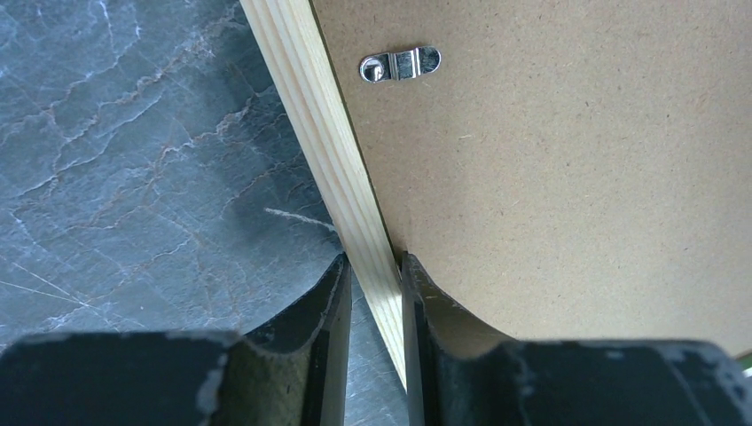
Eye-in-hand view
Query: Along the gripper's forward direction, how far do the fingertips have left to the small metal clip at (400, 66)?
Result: Around 27 mm forward.
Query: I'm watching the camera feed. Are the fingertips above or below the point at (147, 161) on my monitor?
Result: The fingertips appear below the point at (147, 161) in the picture.
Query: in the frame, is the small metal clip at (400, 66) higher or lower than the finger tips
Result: In the frame, the small metal clip at (400, 66) appears higher than the finger tips.
